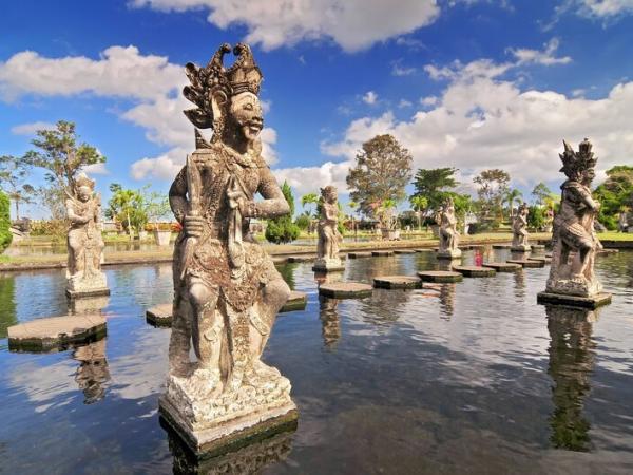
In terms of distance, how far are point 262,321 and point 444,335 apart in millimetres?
3508

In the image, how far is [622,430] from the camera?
3104 millimetres

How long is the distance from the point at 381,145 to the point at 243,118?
5542 centimetres

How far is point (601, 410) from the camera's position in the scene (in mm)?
3432

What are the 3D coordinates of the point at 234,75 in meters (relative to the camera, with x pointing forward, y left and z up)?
(3.41, 0.74, 1.46)

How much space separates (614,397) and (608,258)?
17.3 metres

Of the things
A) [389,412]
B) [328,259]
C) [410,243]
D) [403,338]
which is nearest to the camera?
[389,412]

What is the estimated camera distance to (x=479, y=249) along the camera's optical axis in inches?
951

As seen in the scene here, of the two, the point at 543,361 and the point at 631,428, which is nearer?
the point at 631,428

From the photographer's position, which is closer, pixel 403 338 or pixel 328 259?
pixel 403 338

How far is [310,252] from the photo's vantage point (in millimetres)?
20219

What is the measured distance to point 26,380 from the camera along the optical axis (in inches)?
166

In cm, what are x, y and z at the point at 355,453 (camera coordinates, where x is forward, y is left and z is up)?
(281, -29, -161)

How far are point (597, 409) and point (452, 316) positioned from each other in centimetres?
349

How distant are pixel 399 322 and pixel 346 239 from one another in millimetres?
35192

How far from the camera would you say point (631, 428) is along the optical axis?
313cm

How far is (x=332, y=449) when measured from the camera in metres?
2.88

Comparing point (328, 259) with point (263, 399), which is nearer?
point (263, 399)

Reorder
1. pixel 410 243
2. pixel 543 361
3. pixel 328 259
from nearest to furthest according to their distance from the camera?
pixel 543 361
pixel 328 259
pixel 410 243

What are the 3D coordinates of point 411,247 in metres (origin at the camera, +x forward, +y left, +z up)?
(25.70, -6.51, -0.68)

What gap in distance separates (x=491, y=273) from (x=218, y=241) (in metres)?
10.9

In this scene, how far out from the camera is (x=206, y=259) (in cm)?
315

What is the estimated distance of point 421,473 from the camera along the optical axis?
8.42 feet
